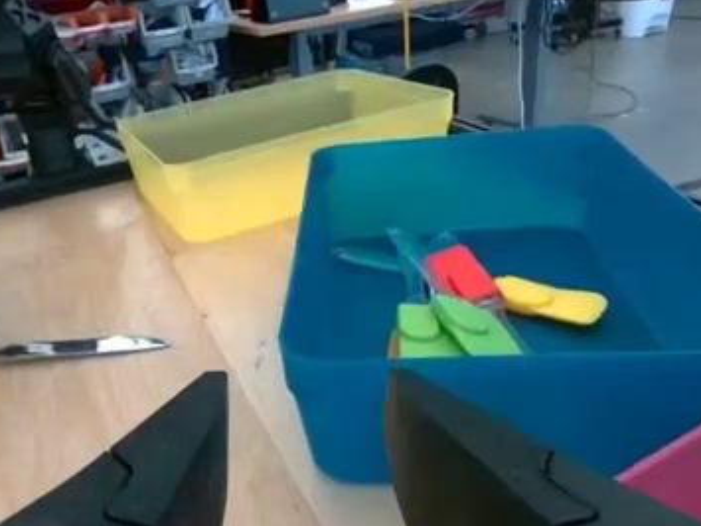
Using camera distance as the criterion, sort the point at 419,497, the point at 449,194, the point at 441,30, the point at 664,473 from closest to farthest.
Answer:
the point at 419,497
the point at 664,473
the point at 449,194
the point at 441,30

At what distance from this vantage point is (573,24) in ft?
12.74

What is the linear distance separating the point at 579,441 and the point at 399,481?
0.17 meters

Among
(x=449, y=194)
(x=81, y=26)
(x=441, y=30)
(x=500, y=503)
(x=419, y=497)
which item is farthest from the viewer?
(x=441, y=30)

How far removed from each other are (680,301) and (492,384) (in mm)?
150

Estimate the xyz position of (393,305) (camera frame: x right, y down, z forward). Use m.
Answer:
(0.024, 0.026, 0.391)

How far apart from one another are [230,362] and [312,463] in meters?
0.09

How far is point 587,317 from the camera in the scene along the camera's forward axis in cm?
34.9

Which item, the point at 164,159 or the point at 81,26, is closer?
the point at 164,159

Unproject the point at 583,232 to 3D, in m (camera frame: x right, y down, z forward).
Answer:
(0.151, -0.020, 0.455)

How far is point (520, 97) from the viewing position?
3338 millimetres

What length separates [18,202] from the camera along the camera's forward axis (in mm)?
602

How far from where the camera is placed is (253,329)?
381 millimetres

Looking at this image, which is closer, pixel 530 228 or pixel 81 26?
pixel 530 228

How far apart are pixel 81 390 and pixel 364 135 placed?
11.63 inches

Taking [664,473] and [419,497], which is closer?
[419,497]

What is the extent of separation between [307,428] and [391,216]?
0.24 meters

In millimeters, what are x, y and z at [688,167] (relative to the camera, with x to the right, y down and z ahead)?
(1359, -388, 2891)

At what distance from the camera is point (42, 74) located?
55.2 cm

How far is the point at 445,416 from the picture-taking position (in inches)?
3.46

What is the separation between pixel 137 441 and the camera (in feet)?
0.24

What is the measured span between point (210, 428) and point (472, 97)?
371.6 centimetres

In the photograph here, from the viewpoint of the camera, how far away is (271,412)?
310mm
